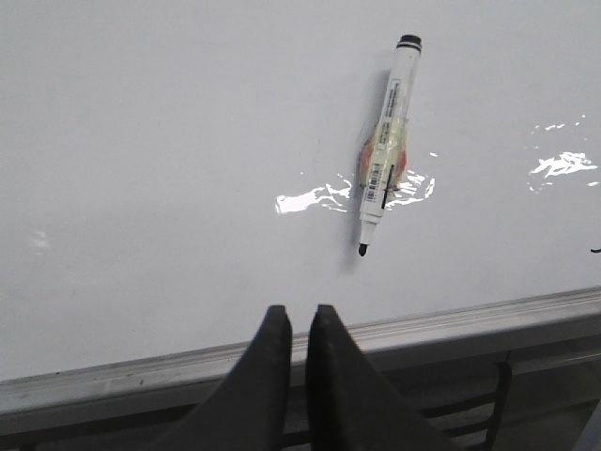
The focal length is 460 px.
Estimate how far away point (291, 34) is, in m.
0.295
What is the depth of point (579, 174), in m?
0.318
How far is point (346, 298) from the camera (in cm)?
29.7
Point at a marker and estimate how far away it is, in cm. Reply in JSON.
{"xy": [385, 152], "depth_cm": 27.8}
